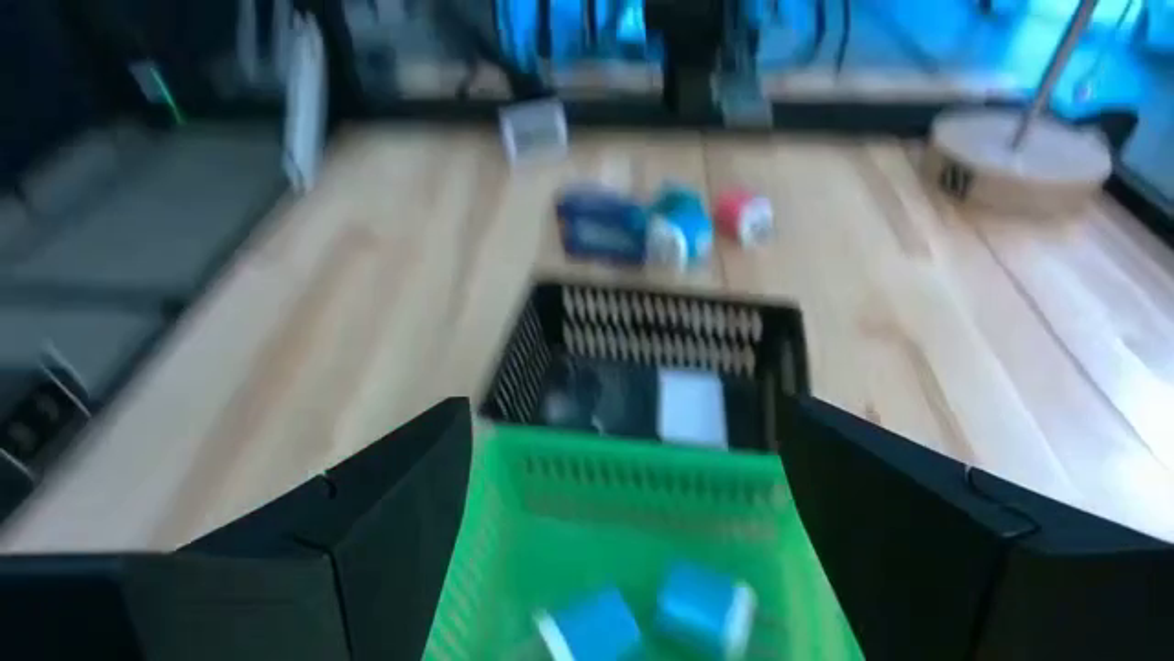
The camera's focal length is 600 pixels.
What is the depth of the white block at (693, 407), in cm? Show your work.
True size ≈ 3.6 cm
Edge pixels: (657, 407), (723, 407)
Apparent size = 723 − 657 = 66 px
Depth = focal length × true size ÷ apparent size = 600 × 3.6 ÷ 66 = 32.7 cm
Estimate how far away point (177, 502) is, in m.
0.307
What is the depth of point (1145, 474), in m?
0.311
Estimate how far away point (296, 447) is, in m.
0.333
